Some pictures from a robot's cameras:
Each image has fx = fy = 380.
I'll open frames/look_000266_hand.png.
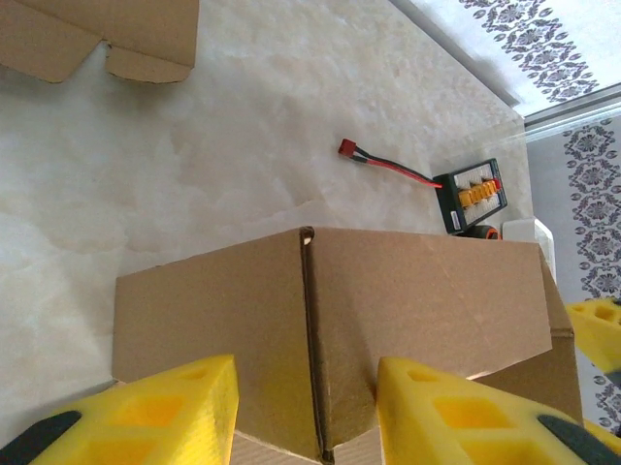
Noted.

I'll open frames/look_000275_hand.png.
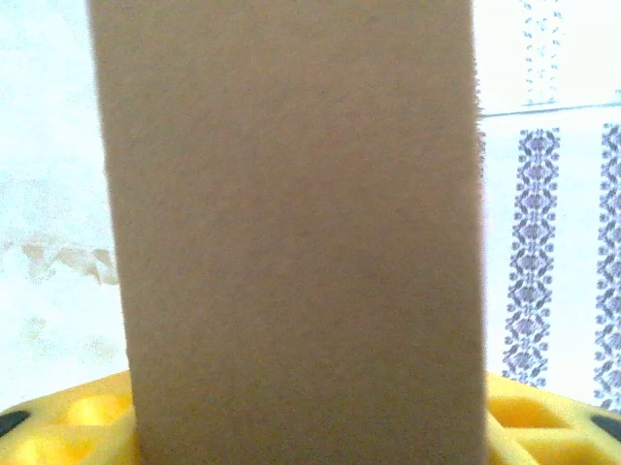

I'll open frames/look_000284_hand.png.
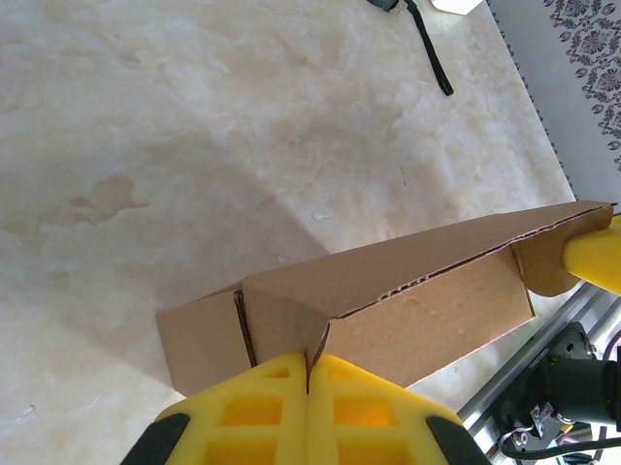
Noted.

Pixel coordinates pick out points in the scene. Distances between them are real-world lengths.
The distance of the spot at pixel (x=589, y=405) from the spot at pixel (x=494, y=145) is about 30cm.
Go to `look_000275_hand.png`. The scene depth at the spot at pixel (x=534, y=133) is 76cm.
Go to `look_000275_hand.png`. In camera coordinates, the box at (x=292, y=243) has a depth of 5cm.
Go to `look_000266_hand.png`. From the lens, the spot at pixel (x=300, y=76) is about 31cm away.
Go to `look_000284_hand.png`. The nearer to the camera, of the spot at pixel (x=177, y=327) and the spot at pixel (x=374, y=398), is the spot at pixel (x=374, y=398).
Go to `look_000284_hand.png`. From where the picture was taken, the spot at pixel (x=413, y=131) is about 41cm away.
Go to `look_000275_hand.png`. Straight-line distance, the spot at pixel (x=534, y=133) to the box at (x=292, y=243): 88cm.
